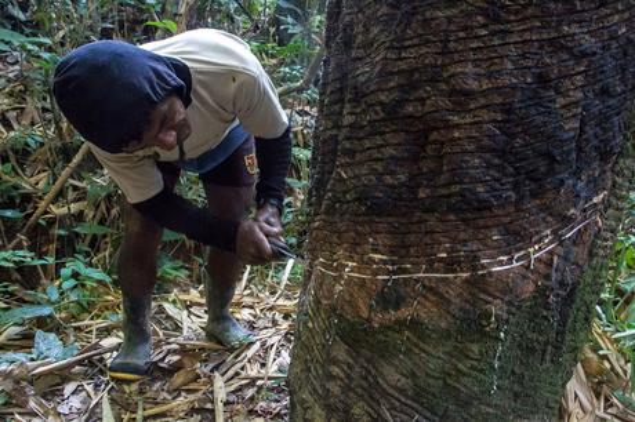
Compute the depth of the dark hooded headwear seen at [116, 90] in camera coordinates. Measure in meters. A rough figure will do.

I'd estimate 2.71 m.

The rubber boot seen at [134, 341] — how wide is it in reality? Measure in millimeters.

I'd put it at 97 mm.

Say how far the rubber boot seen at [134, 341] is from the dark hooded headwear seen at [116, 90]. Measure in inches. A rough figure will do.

approx 44 in

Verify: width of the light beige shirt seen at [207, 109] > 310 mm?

Yep

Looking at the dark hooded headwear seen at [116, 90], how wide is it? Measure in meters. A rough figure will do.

Best guess: 0.28 m.

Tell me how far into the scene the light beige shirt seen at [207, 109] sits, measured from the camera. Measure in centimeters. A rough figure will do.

Its depth is about 326 cm.

